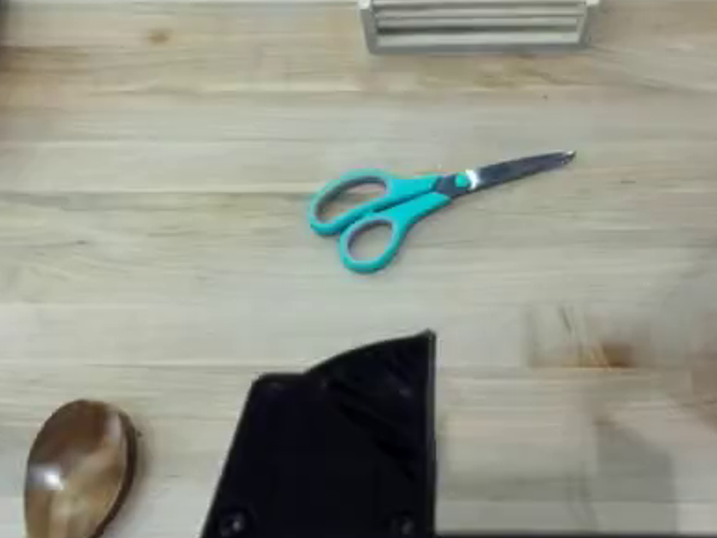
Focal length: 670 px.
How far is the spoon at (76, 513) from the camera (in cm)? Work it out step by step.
Physical span ≈ 5.9 cm
Endpoints: (24, 508), (112, 517)
Span in pixels = √((112 - 24)² + (517 - 508)²) = 88 px
Distance = focal length × physical span / span in pixels = 670 × 5.9 / 88 = 44.9 cm
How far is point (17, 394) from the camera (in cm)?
48.1
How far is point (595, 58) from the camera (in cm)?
55.7
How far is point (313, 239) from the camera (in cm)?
51.3
